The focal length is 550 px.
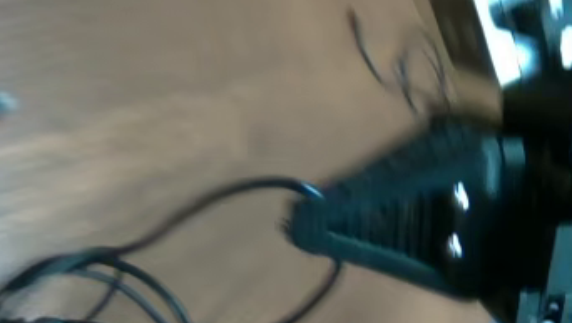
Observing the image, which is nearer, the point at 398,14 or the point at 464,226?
the point at 464,226

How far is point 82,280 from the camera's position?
367 mm

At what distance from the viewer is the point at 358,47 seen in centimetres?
74.6

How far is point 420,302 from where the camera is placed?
649 mm

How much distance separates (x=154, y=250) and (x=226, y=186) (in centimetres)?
9.7

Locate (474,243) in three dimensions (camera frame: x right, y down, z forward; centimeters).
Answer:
(7.1, 3.1, 20.2)

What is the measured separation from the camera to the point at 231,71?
0.544 metres

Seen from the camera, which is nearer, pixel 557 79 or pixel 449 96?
pixel 557 79

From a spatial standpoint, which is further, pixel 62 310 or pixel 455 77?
pixel 455 77

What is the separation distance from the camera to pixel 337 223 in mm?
203

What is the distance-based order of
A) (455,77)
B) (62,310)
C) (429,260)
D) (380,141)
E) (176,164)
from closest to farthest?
(429,260)
(62,310)
(176,164)
(380,141)
(455,77)

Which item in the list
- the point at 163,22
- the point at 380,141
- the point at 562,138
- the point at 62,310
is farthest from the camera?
the point at 380,141

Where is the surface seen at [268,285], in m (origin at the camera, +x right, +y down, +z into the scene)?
(-0.015, 0.110, 0.484)

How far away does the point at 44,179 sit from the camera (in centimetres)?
37.1

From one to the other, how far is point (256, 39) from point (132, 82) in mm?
178

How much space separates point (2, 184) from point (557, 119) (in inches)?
12.68

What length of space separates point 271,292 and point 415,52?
1.756 ft

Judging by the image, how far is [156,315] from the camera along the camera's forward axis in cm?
39.8

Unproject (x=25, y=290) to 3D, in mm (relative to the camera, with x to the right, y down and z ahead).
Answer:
(-161, 80, 340)

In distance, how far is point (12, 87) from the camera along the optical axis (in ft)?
1.234

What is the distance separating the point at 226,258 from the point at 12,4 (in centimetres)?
25.3

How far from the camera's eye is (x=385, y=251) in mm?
208
